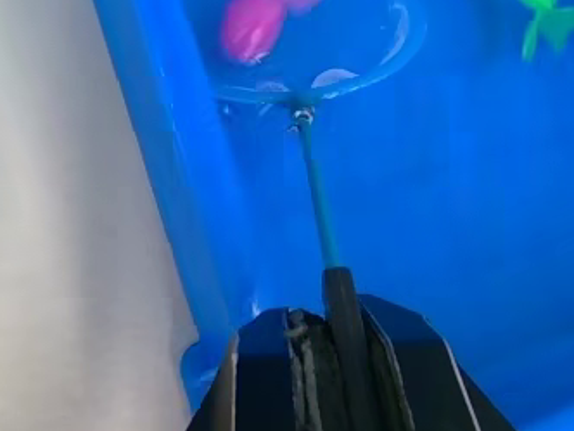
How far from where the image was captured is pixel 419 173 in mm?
220

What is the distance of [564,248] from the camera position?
0.762 feet

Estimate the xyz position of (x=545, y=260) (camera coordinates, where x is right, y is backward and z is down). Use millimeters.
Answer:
(87, -228, 15)

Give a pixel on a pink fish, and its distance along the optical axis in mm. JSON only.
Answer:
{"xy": [268, 9], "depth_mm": 202}

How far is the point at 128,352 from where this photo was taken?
0.20m

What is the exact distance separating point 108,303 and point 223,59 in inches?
3.16

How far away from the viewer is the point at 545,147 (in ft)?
0.79

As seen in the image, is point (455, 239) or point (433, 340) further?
point (455, 239)

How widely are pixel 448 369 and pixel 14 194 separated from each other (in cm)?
16.4

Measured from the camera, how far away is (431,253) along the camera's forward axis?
0.21 meters

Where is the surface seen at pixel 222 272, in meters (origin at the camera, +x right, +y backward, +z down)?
(-0.012, -0.123, 0.010)

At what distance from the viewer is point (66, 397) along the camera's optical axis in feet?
0.62

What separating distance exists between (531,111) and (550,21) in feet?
0.11

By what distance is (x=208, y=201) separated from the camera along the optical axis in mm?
130

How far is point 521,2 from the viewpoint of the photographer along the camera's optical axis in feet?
0.81

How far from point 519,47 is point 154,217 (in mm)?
141
